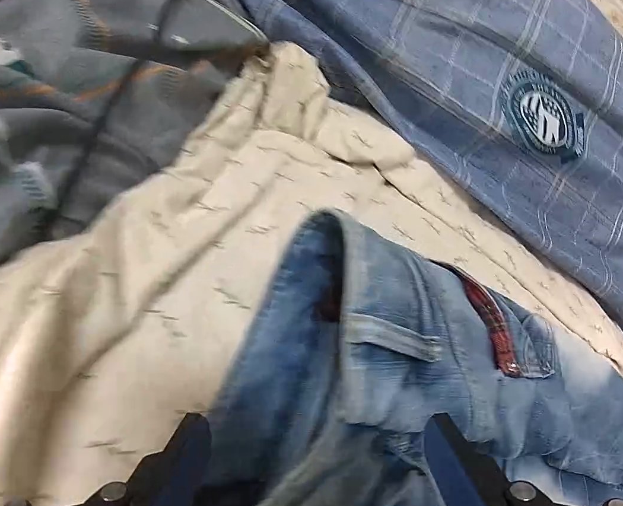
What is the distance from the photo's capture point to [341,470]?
147mm

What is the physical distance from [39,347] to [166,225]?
13.2 centimetres

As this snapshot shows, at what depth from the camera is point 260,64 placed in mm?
381

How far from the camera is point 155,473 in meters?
0.07

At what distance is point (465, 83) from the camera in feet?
1.34

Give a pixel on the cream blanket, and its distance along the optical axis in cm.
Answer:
(79, 302), 14.5 cm

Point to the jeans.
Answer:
[376,390]

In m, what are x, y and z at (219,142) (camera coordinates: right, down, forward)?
(-0.082, -0.103, 0.315)

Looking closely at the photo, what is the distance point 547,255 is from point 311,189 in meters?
0.36

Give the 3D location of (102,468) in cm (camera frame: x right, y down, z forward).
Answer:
(-9.9, 9.5, 12.6)

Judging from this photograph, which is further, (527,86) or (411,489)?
(527,86)

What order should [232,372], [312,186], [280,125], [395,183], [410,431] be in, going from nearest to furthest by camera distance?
[410,431]
[232,372]
[312,186]
[280,125]
[395,183]

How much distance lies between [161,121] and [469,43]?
0.40m

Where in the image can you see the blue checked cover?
(524, 64)

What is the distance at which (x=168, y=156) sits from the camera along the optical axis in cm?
26.4

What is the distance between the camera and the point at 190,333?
0.645 feet

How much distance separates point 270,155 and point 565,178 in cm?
43.5

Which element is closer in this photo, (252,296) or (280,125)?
(252,296)

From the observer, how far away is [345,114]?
41.2cm

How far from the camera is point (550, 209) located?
0.47 m
